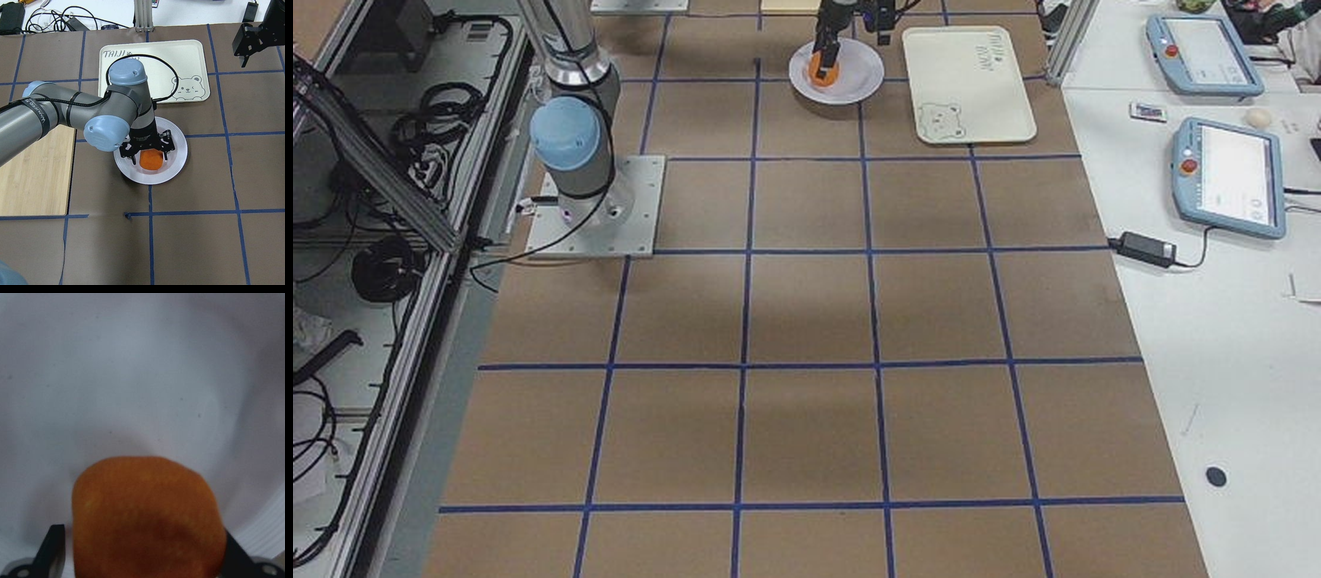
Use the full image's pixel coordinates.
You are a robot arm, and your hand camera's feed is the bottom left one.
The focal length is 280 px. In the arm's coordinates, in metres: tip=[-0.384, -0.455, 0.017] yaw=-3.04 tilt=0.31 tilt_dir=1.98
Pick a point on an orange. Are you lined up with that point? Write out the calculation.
Orange: at (144, 515)
Where the gripper would land: (129, 513)
Gap right in the image ≈ -0.002 m
Gap up in the image ≈ 0.039 m
Image right, in the arm's axes = (cos(yaw), sin(yaw)) = (cos(-3.04), sin(-3.04)) = (-0.995, -0.101)
Image up, in the arm's axes = (-sin(yaw), cos(yaw)) = (0.101, -0.995)
Move = gap right × image right + gap up × image up = -0.002 × (-0.995, -0.101) + 0.039 × (0.101, -0.995) = (0.006, -0.039) m
Target = tip + move = (-0.384, -0.455) + (0.006, -0.039) = (-0.378, -0.494) m
Length of the move = √(0.006² + (-0.039)²) = 0.039 m
Lined up (within 0.02 m)? 0.039 ≥ 0.02, so no
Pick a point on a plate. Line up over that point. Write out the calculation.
Plate: at (100, 382)
Where the gripper would land: (129, 513)
Gap right in the image ≈ -0.015 m
Gap up in the image ≈ 0.087 m
Image right, in the arm's axes = (cos(yaw), sin(yaw)) = (cos(-3.04), sin(-3.04)) = (-0.995, -0.101)
Image up, in the arm's axes = (-sin(yaw), cos(yaw)) = (0.101, -0.995)
Move = gap right × image right + gap up × image up = -0.015 × (-0.995, -0.101) + 0.087 × (0.101, -0.995) = (0.024, -0.085) m
Target = tip + move = (-0.384, -0.455) + (0.024, -0.085) = (-0.360, -0.540) m
Length of the move = √(0.024² + (-0.085)²) = 0.088 m
Lined up before moving (within 0.02 m)? 0.088 ≥ 0.02, so no
